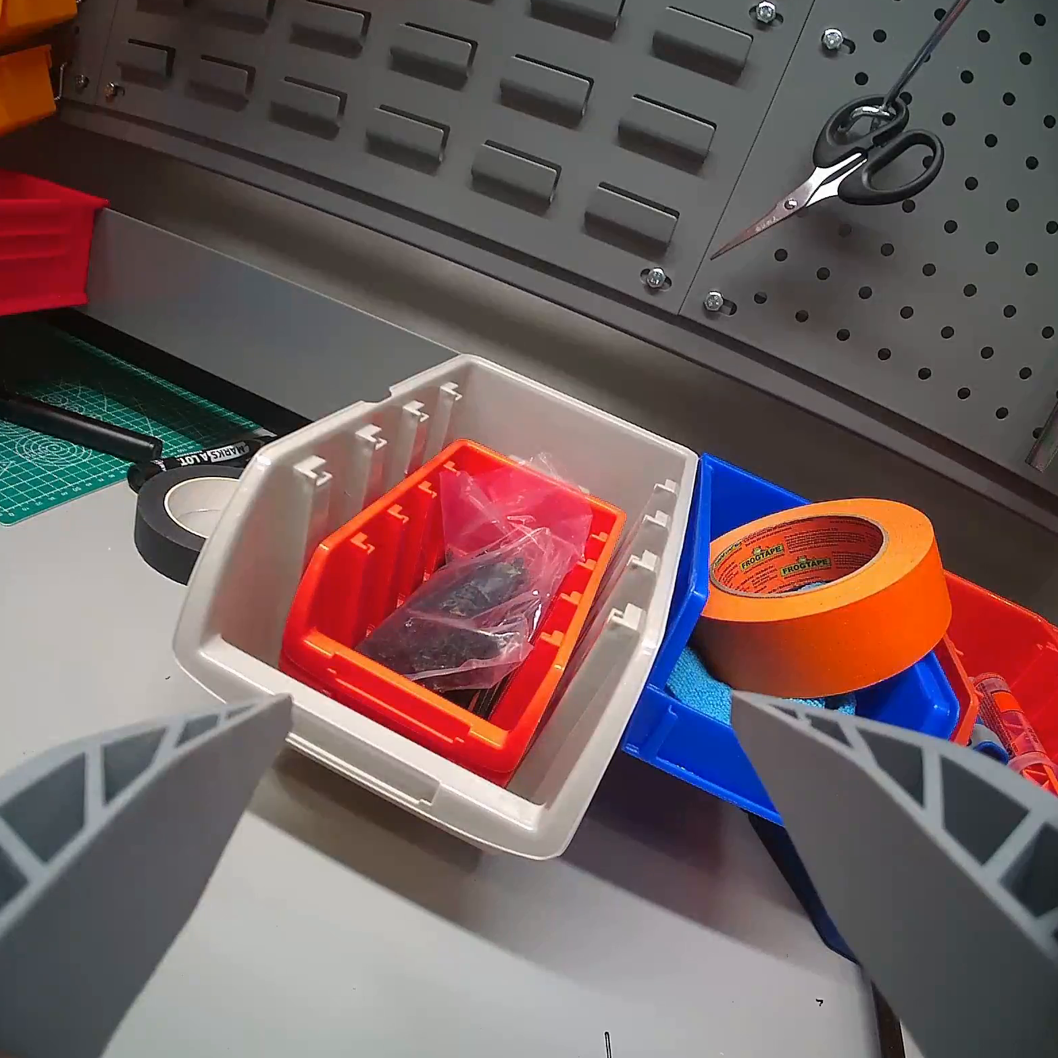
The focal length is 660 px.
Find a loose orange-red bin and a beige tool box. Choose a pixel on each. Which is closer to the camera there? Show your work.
Loose orange-red bin: pixel (399, 692), depth ≈ 24.2 cm
Beige tool box: pixel (408, 773), depth ≈ 21.1 cm
Depths: 21.1 < 24.2
Answer: beige tool box
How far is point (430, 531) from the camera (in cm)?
32.0
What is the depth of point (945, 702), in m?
0.217
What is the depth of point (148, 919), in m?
0.072
